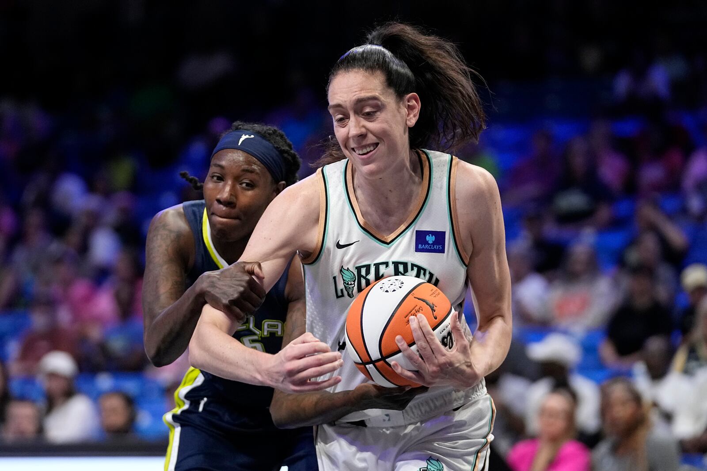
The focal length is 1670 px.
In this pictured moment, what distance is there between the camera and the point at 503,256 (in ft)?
16.8

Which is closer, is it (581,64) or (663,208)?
(663,208)

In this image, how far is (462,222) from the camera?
496cm

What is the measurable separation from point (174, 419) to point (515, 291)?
27.1 ft

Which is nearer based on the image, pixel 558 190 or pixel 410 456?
pixel 410 456

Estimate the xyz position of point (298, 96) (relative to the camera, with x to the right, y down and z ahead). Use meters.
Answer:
(-0.65, -1.67, 20.06)

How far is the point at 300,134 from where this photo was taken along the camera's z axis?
1939 cm

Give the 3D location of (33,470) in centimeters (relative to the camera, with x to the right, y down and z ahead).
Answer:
(-154, 113, 808)

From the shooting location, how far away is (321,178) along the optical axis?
5148 mm

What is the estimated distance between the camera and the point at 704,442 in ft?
31.3

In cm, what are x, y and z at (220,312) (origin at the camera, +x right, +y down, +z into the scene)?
(-38, 22, 479)

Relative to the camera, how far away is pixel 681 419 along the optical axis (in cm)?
1008

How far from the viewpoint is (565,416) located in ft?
31.8

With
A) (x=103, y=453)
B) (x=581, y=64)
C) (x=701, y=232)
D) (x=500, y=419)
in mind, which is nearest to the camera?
(x=103, y=453)

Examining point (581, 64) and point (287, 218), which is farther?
point (581, 64)

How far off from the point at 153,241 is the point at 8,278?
11705 millimetres

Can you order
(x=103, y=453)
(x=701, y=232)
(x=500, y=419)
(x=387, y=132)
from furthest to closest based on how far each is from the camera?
1. (x=701, y=232)
2. (x=500, y=419)
3. (x=103, y=453)
4. (x=387, y=132)

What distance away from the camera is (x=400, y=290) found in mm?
4602

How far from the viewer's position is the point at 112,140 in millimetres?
20859

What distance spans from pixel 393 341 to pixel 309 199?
0.70 m

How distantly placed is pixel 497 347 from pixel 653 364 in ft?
20.4

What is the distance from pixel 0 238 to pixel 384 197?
13615 mm

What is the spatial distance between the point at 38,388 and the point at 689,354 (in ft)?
19.0
